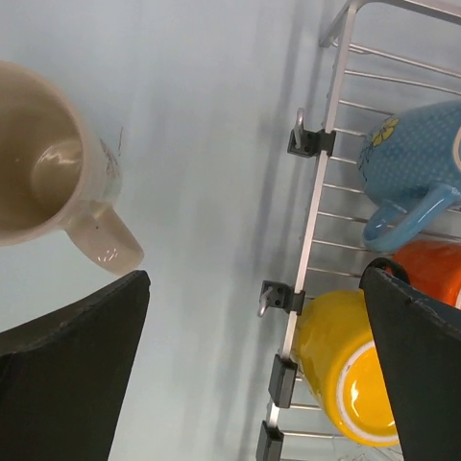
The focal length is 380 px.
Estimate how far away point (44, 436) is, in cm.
8.0
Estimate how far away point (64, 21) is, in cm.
30.9
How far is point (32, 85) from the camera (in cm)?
18.9
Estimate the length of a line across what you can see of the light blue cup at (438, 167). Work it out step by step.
Actual size ≈ 7.6 cm
Edges: (408, 111), (459, 206)
Size in pixels = sqrt((459 - 408)^2 + (206 - 111)^2) = 108 px
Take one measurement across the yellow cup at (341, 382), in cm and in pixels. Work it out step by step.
Actual size ≈ 10.2 cm
Edges: (321, 295), (356, 441)
Size in pixels = sqrt((356 - 321)^2 + (441 - 295)^2) = 150 px
